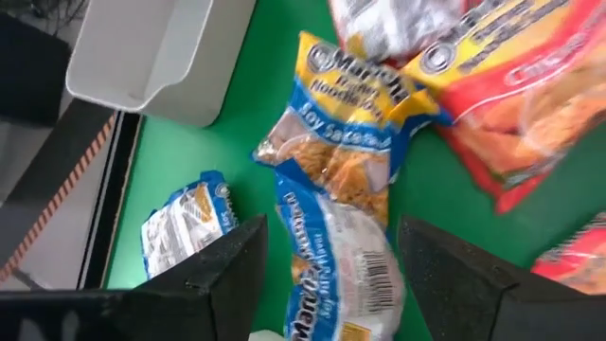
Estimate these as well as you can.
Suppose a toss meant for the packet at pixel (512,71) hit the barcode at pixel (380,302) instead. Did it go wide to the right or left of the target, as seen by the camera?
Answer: left
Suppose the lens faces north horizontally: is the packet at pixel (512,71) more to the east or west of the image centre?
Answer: east
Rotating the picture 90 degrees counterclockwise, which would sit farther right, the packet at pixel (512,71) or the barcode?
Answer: the barcode
